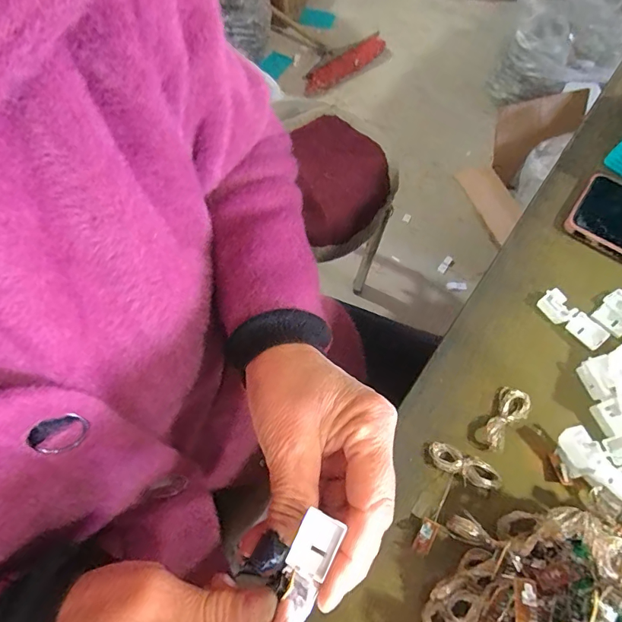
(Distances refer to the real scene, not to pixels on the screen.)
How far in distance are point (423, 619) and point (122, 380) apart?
9.29 inches

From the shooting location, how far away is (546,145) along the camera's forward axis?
108.1 centimetres

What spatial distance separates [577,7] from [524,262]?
1.361m

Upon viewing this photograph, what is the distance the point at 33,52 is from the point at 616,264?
43.5 centimetres

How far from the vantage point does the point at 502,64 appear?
1386 millimetres

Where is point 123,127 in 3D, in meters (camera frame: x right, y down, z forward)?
(-0.085, -0.084, 0.196)

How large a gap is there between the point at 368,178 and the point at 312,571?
24.67 inches

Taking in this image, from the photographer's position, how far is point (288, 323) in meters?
0.257

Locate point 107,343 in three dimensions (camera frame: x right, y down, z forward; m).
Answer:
(-0.114, 0.018, 0.240)

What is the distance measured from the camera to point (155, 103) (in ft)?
0.617

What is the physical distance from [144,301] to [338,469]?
0.471 feet

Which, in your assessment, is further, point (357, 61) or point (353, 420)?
point (357, 61)

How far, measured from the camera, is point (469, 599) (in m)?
0.262

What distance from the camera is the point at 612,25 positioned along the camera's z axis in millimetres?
1249

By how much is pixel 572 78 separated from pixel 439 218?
582 millimetres

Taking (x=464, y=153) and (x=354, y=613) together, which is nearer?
(x=354, y=613)

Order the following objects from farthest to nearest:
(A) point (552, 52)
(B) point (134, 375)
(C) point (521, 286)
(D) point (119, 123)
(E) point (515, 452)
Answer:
(A) point (552, 52) > (C) point (521, 286) > (E) point (515, 452) > (B) point (134, 375) > (D) point (119, 123)

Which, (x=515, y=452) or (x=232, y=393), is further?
(x=232, y=393)

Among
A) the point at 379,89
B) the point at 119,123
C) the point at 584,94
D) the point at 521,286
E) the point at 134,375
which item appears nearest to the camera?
the point at 119,123

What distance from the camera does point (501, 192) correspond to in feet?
3.641

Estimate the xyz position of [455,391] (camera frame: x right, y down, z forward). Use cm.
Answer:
(11.1, 6.2, 33.0)

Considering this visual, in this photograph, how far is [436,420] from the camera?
0.322m

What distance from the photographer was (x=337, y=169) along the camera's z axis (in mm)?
721
